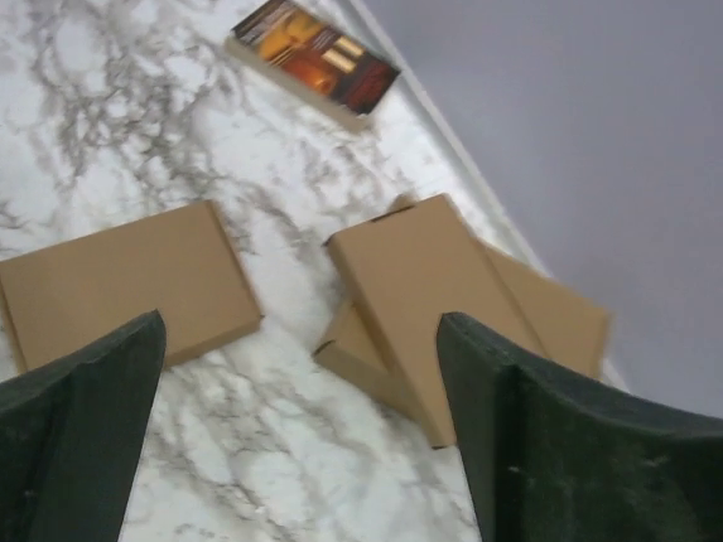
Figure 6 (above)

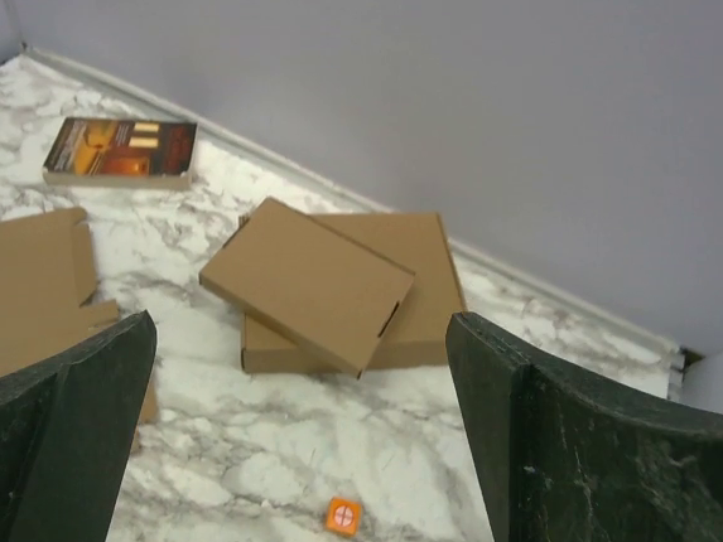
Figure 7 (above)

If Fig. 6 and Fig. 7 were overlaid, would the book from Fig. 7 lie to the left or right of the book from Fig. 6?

Left

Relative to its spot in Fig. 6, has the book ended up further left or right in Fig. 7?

Left

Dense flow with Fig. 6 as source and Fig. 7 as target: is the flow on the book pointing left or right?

Left

